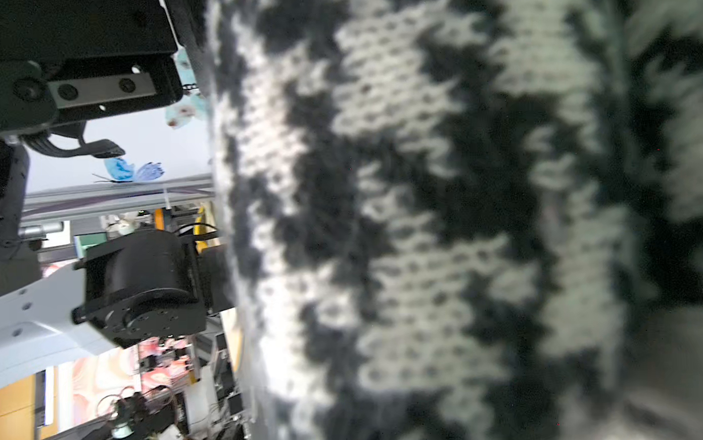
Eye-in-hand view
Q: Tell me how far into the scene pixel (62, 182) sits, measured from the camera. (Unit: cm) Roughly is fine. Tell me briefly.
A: From where the picture was taken, pixel (62, 182) is about 58 cm away.
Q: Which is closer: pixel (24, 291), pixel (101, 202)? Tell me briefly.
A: Of pixel (24, 291) and pixel (101, 202), the shallower in depth is pixel (24, 291).
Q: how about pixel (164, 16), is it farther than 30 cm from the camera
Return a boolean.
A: false
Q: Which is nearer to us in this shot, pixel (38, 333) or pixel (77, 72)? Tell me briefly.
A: Comparing pixel (38, 333) and pixel (77, 72), the smaller distance from the camera belongs to pixel (77, 72).
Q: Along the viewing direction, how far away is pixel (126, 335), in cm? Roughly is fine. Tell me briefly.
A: Pixel (126, 335) appears at a camera distance of 31 cm.
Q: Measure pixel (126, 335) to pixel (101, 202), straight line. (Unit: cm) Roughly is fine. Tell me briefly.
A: The vector from pixel (126, 335) to pixel (101, 202) has a length of 39 cm.
